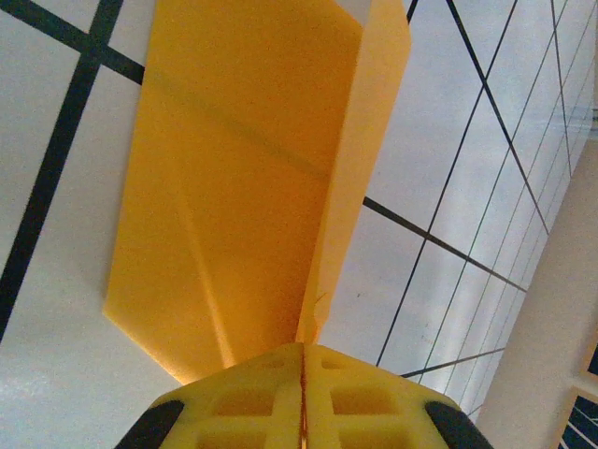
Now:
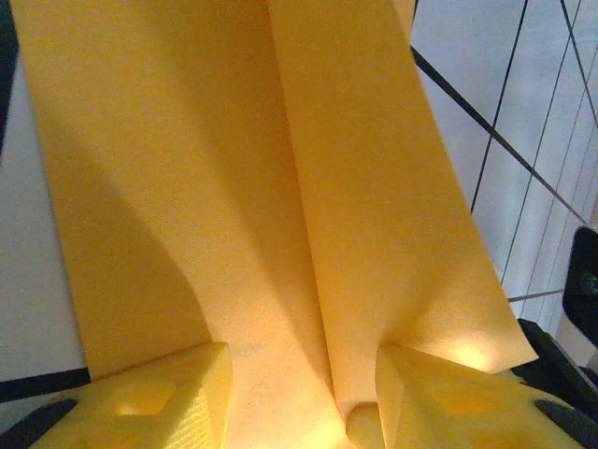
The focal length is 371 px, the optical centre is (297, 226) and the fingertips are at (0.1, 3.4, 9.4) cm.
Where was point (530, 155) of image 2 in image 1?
[465, 247]
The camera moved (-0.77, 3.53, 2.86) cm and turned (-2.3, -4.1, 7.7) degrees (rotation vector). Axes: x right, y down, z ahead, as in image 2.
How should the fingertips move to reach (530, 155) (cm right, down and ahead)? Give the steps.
Match in image 1: (465, 247)
Lens distortion: small
Corrected for the turn = (465, 247) rotated by (2.3, 4.1, -7.7) degrees = (498, 207)
Parallax in y = 207 - 155 = 52 px
Pixels from centre = 207 - 226 = -19 px
Depth = (focal length * move down - pixels from centre * move ahead) / parallax = (371 * 3.53 - (-19) * 2.86) / 52 = (1309.63 - (-54.34)) / 52 = 1363.97 / 52 = 26.2 cm
Right of the camera ~ 16.7 cm
Down from the camera ~ -5.1 cm
Offset = (right, down, depth) - fingertips = (16.7, -5.1, 26.2) - (0.1, 3.4, 9.4) = (16.6, -8.5, 16.8) cm
Would the fingertips close on that exact spot? no
